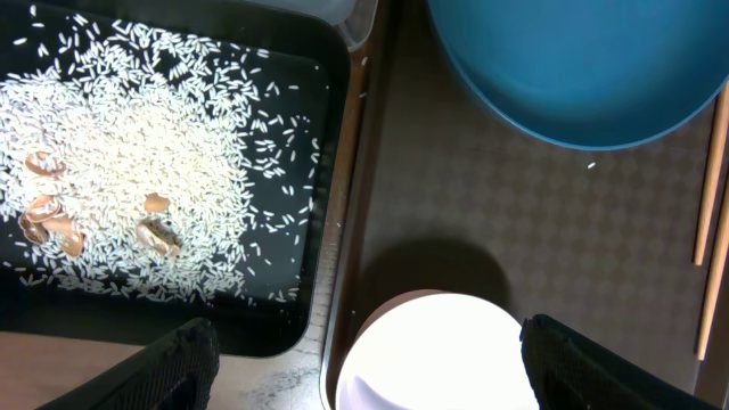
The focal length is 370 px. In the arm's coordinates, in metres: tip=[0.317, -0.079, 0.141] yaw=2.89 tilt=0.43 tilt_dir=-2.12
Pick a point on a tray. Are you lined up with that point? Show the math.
Tray: pixel (259, 322)
Spot straight below the gripper: (335, 247)
Gap right in the image ≈ -0.048 m
Gap up in the image ≈ -0.047 m
Image right, in the arm's axes = (cos(yaw), sin(yaw)) = (cos(2.89), sin(2.89)) = (-0.969, 0.249)
Image up, in the arm's axes = (-sin(yaw), cos(yaw)) = (-0.249, -0.969)
Move = gap right · image right + gap up · image up = -0.048 · (-0.969, 0.249) + (-0.047) · (-0.249, -0.969) = (0.058, 0.034) m
New position = tip + move = (0.317, -0.079) + (0.058, 0.034) = (0.375, -0.045) m
Distance to move = √(0.058² + 0.034²) = 0.067 m
Lined up (within 0.02 m)? 0.067 ≥ 0.02, so no
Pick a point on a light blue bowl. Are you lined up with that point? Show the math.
Light blue bowl: pixel (596, 72)
Spot straight below the gripper: (335, 247)
Gap right in the image ≈ 0.177 m
Gap up in the image ≈ 0.120 m
Image right, in the arm's axes = (cos(yaw), sin(yaw)) = (cos(2.89), sin(2.89)) = (-0.969, 0.249)
Image up, in the arm's axes = (-sin(yaw), cos(yaw)) = (-0.249, -0.969)
Move = gap right · image right + gap up · image up = 0.177 · (-0.969, 0.249) + 0.120 · (-0.249, -0.969) = (-0.201, -0.072) m
New position = tip + move = (0.317, -0.079) + (-0.201, -0.072) = (0.116, -0.151) m
Distance to move = √((-0.201)² + (-0.072)²) = 0.214 m
Lined up (within 0.02 m)? 0.214 ≥ 0.02, so no
